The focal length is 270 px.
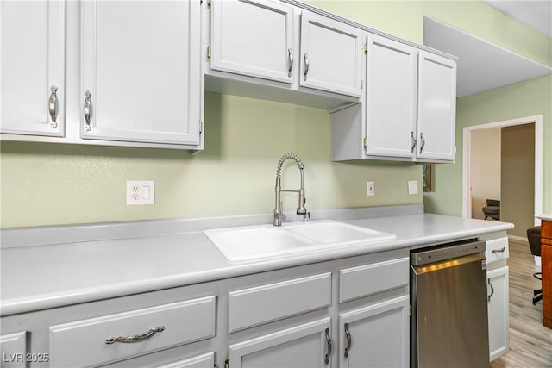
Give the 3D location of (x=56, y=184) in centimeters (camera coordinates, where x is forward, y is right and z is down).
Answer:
(121, -100, 0)

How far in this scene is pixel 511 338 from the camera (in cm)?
202

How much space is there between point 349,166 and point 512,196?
17.4 ft

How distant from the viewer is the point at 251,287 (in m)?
0.96

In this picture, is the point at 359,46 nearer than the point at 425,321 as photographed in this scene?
No

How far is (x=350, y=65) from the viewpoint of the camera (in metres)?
1.60

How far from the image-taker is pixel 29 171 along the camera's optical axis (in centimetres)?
117

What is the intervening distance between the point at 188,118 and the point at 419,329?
152cm

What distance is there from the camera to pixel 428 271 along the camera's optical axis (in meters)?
1.36

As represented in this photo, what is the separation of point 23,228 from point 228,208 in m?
0.92

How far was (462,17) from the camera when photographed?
2.56 meters

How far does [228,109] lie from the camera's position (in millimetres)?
1589

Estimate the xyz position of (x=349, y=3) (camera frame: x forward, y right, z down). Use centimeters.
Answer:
(193, 54, -131)

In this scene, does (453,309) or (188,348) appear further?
(453,309)

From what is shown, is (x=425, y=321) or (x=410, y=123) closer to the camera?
(x=425, y=321)

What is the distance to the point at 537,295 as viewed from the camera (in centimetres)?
264

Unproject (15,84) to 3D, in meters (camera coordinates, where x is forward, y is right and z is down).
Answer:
(0.93, -0.90, -0.35)

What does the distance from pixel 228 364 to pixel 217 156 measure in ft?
3.37

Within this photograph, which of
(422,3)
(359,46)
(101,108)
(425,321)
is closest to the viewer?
(101,108)

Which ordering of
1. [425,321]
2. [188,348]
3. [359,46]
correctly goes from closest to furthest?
1. [188,348]
2. [425,321]
3. [359,46]

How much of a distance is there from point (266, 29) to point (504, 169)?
6296mm

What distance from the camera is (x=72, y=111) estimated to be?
3.31ft

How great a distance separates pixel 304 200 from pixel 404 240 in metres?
0.57
